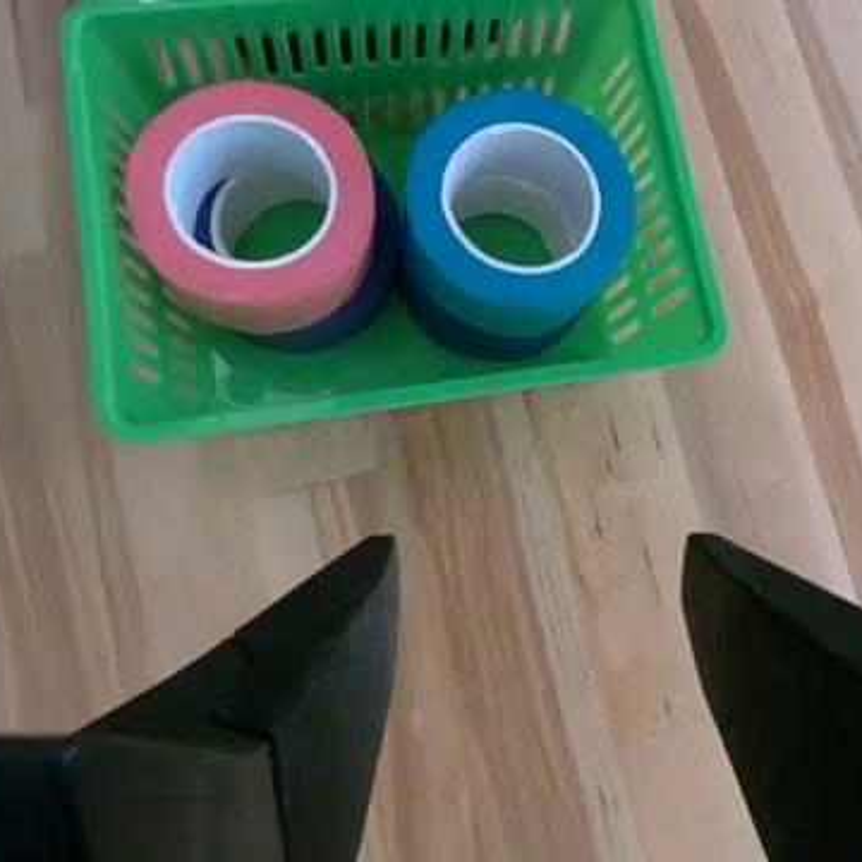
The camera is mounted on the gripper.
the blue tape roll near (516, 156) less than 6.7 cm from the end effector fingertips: No.
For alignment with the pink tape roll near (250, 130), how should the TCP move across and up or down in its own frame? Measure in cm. 6.9 cm left, 5.9 cm up.
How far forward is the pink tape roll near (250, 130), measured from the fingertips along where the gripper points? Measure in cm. 11.6 cm.
